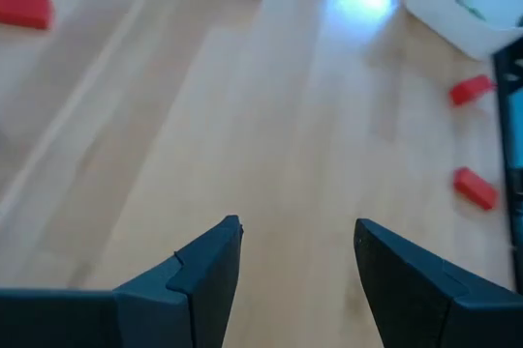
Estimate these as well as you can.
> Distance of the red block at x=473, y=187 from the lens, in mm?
That's 421 mm.
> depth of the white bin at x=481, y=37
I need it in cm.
53.2 cm.
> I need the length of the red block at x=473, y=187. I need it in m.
0.064 m.
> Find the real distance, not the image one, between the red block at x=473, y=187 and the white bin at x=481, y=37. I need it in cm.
Around 29.1 cm.
